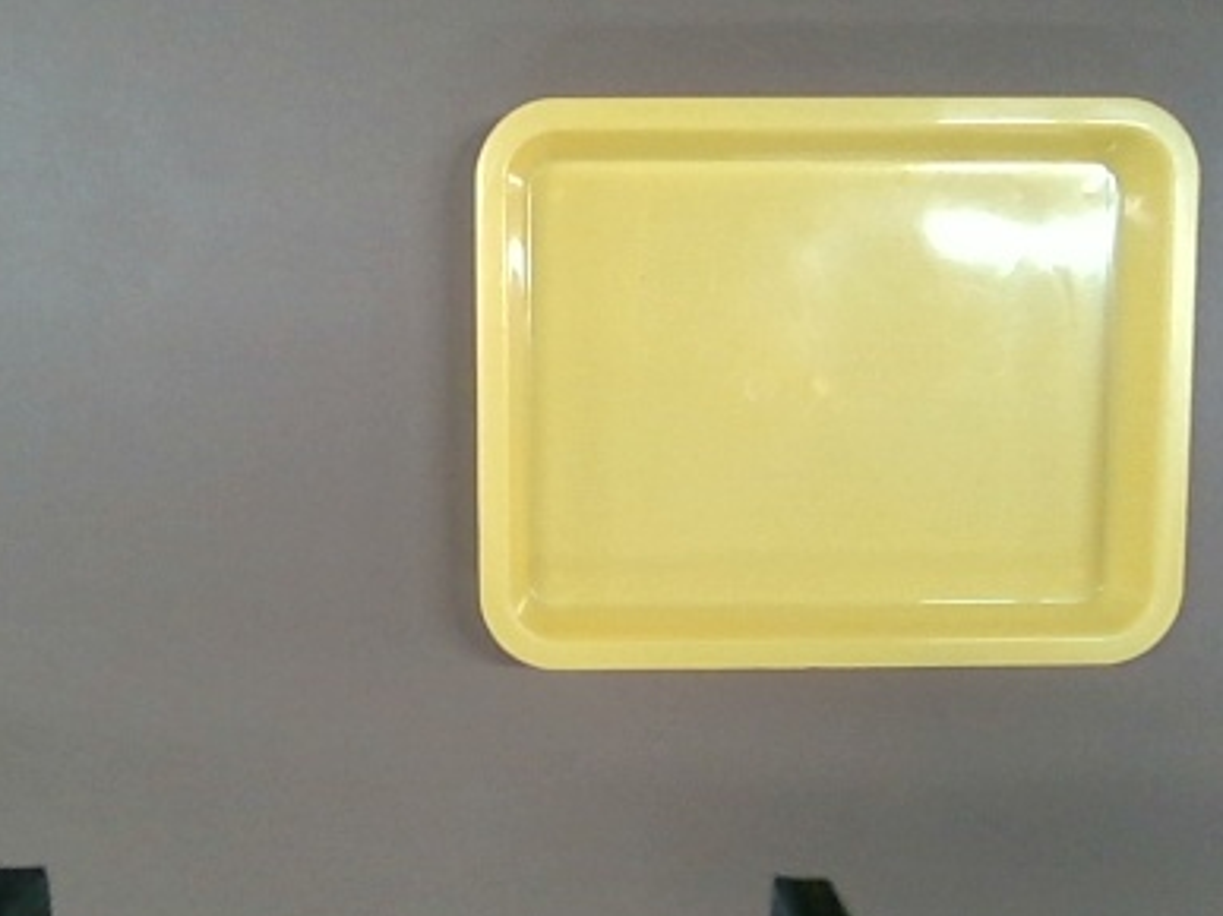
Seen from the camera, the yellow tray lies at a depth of 23.3 inches.
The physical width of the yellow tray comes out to 13.2 inches.
